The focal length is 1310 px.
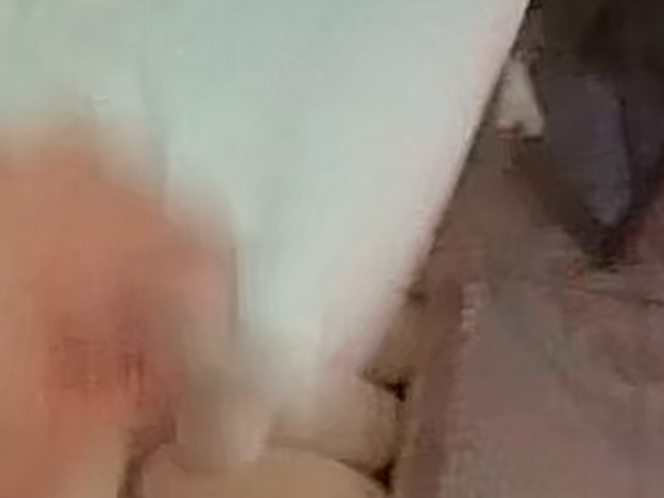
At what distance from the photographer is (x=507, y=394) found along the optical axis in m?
1.338

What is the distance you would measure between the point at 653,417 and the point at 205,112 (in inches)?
41.60

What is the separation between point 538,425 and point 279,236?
100.5 cm

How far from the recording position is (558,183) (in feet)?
4.683

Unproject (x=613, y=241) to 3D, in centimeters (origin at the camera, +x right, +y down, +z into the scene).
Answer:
(28.7, -1.2, 144.6)

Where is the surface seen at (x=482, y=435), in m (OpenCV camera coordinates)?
(0.136, 0.174, 1.306)

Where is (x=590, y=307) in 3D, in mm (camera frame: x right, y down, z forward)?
(258, 57, 1420)

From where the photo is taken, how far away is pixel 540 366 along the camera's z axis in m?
1.364

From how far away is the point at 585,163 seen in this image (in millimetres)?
1438

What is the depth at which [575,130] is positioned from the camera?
4.696 feet

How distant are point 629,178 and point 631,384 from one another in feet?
0.722

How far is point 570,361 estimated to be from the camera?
1.385 m

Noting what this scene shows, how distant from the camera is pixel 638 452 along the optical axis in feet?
4.483

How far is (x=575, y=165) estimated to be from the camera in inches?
56.50

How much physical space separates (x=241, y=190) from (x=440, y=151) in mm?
66

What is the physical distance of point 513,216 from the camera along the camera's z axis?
1.399m
